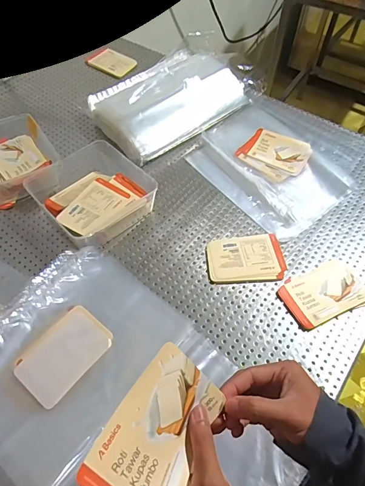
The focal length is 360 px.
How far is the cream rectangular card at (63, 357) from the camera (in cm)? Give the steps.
Endpoints: (27, 390), (98, 320)
True size ≈ 15.3 cm
Size in pixels = √((98 - 27)² + (390 - 320)²) = 100 px
Distance = focal length × true size / size in pixels = 360 × 15.3 / 100 = 55.1 cm
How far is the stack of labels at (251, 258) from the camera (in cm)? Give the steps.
Endpoints: (207, 265), (283, 255)
True size ≈ 14.2 cm
Size in pixels = √((283 - 207)² + (265 - 255)²) = 77 px
Distance = focal length × true size / size in pixels = 360 × 14.2 / 77 = 66.4 cm
